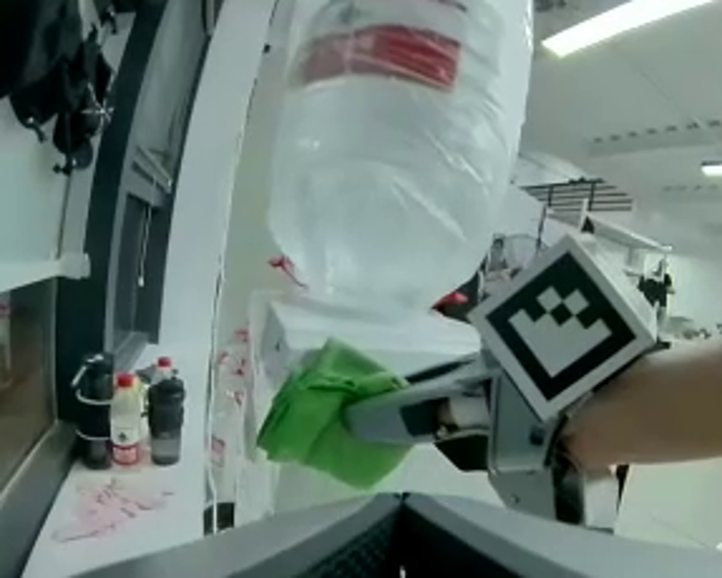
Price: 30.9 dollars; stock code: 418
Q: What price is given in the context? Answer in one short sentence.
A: The price given is 30.9 dollars.
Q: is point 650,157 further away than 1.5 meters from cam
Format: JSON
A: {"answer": true}
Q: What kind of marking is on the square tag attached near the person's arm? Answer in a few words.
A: A black-and-white fiducial marker pattern
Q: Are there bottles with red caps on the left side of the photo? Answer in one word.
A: Yes
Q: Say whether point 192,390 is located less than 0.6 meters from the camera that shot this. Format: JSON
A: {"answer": false}
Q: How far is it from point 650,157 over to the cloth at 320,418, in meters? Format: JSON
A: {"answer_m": 4.92}
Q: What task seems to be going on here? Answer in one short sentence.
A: A gripper is holding a green cloth, perhaps to wipe a white surface.
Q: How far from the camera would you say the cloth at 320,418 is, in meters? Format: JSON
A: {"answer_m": 0.25}
